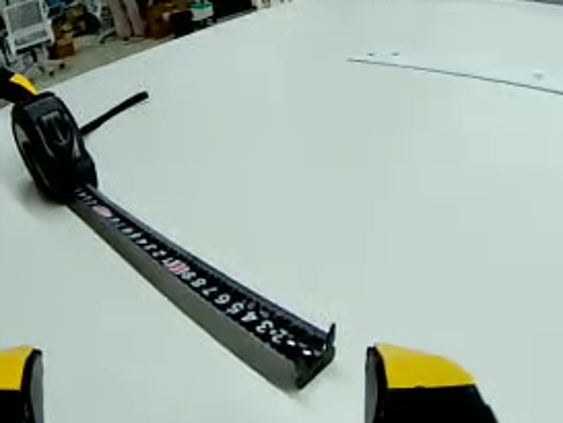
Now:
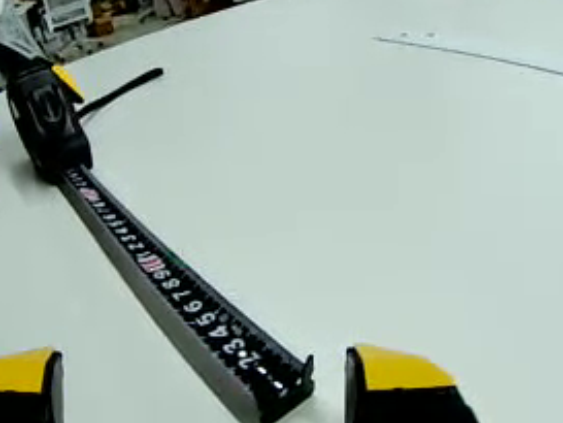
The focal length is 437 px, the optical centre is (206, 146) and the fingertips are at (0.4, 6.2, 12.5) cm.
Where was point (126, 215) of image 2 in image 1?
[143, 228]
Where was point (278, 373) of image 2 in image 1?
[307, 343]
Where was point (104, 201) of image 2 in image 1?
[118, 216]
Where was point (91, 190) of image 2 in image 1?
[103, 207]
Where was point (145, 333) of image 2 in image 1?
[178, 326]
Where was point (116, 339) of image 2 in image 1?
[154, 334]
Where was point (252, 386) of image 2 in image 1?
[288, 356]
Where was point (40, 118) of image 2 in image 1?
[49, 142]
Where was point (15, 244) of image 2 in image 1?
[34, 261]
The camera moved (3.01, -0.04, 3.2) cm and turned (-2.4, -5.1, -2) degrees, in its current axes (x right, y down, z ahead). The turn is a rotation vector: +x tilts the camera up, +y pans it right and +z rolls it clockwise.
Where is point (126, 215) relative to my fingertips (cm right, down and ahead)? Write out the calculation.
Same point in image 1: (143, 228)
Lens distortion: small
Without the rotation = (143, 228) rotated by (2.4, 5.1, 2) degrees = (180, 207)
Parallax in x = 180 - 126 = 54 px
Pixels from centre = 180 - 206 = -26 px
Depth = (focal length * move right - pixels from centre * move ahead) / parallax = (437 * 3.01 - (-26) * 3.2) / 54 = (1315.37 - (-83.2)) / 54 = 1398.57 / 54 = 25.9 cm
Right of the camera = (x - centre x) * depth / focal length = (126 - 206) * 25.9 / 437 = -4.7 cm
Down from the camera = (y - centre y) * depth / focal length = (215 - 146) * 25.9 / 437 = 4.1 cm
From the fingertips = (right, down, depth) - fingertips = (-4.7, 4.1, 25.9) - (0.4, 6.2, 12.5) = (-5.1, -2.1, 13.4) cm
Is that point where the fingertips would close? no
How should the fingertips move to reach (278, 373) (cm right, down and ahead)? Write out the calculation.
Same point in image 1: (307, 343)
Lens distortion: large, but it has little effect on this depth
Without the rotation = (307, 343) rotated by (2.4, 5.1, 2) degrees = (340, 330)
Parallax in x = 340 - 278 = 62 px
Pixels from centre = 340 - 206 = 134 px
Depth = (focal length * move right - pixels from centre * move ahead) / parallax = (437 * 3.01 - 134 * 3.2) / 62 = (1315.37 - 428.8) / 62 = 886.57 / 62 = 14.3 cm
Right of the camera ≈ 2.7 cm
Down from the camera ≈ 8.3 cm
From the fingertips = (right, down, depth) - fingertips = (2.7, 8.3, 14.3) - (0.4, 6.2, 12.5) = (2.3, 2.1, 1.8) cm
Is that point where the fingertips would close? no
